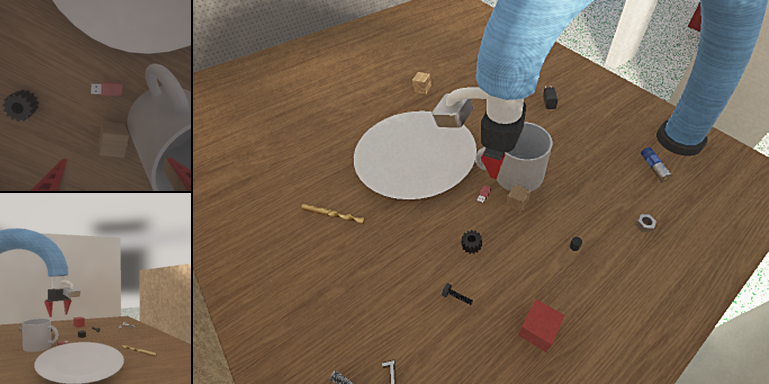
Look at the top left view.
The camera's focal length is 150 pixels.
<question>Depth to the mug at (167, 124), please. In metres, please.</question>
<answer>0.107 metres</answer>
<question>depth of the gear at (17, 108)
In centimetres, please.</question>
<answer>17.1 centimetres</answer>
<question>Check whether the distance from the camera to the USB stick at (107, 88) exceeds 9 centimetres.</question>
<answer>Yep</answer>
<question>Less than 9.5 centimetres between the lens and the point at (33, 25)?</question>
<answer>Nope</answer>
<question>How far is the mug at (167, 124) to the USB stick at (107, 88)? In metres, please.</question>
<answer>0.076 metres</answer>
